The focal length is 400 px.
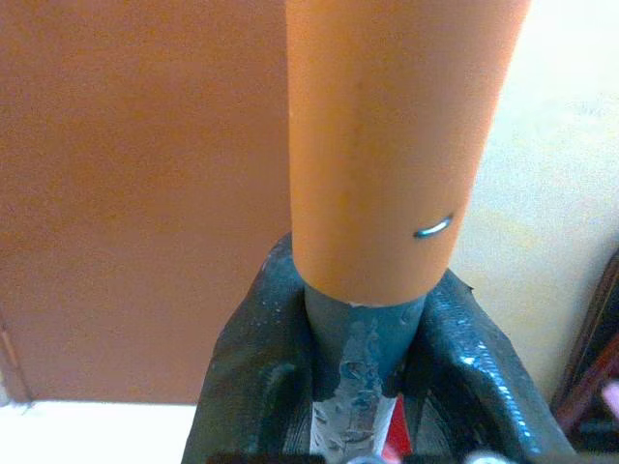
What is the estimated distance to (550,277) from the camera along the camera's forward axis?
857 millimetres

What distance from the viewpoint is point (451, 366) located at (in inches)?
2.39

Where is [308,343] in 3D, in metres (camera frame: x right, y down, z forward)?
(-0.001, 0.019, 0.067)

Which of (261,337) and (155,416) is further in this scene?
(155,416)

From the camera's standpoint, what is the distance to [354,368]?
6.9 centimetres

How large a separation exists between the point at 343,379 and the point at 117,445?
3.468 ft

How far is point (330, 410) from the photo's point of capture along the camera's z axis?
3.18 inches

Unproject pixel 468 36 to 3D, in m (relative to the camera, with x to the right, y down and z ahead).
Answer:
(0.017, -0.022, 0.043)

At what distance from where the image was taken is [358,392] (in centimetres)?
7.4

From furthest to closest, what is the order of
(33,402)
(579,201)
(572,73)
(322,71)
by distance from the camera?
(33,402)
(579,201)
(572,73)
(322,71)

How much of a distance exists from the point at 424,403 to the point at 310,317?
0.03 meters

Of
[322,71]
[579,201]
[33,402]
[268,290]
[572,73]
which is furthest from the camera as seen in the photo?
[33,402]

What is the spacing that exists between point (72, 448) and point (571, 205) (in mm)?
1191

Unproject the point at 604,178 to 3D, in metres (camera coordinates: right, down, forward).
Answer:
(0.551, -0.103, 0.746)

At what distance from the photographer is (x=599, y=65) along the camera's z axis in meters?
0.64

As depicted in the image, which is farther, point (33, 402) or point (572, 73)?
point (33, 402)

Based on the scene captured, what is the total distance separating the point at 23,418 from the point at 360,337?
1194 mm

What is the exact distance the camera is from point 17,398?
92.6 cm

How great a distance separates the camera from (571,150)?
712mm

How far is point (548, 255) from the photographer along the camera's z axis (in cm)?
82.8

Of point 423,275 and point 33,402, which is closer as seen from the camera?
point 423,275

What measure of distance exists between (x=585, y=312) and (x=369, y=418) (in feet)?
3.25
